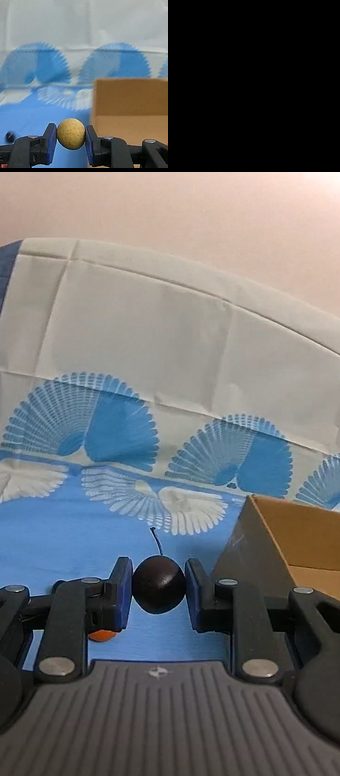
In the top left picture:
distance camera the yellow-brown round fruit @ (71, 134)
0.124 m
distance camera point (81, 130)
0.127 m
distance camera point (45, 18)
0.641 m
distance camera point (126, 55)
0.665 m
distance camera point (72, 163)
0.369 m
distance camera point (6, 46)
0.643 m
